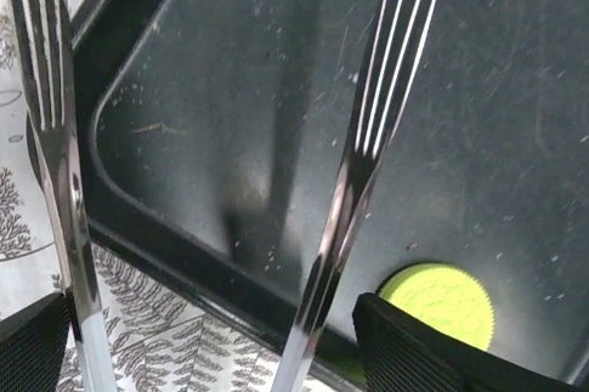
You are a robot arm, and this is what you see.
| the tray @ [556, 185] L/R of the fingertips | right |
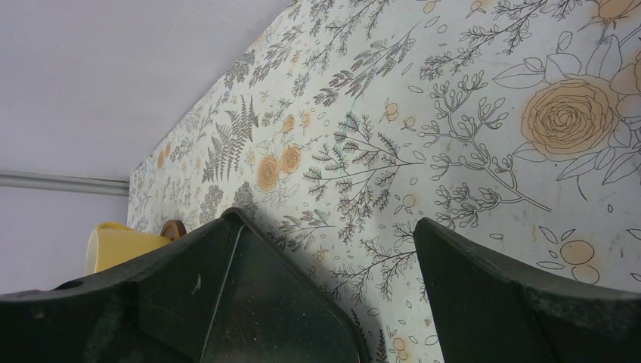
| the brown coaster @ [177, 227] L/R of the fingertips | left |
